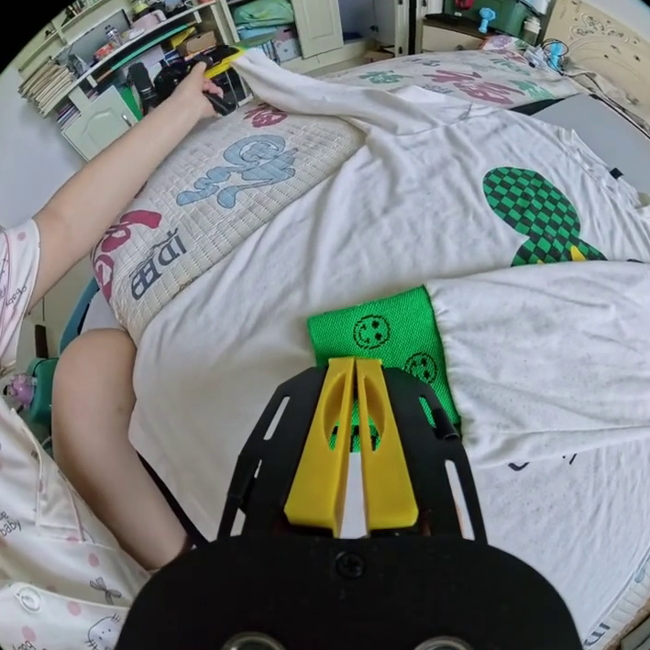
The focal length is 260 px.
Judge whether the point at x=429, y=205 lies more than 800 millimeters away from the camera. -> No
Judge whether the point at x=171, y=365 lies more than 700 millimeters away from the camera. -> No
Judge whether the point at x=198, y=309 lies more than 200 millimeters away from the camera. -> Yes
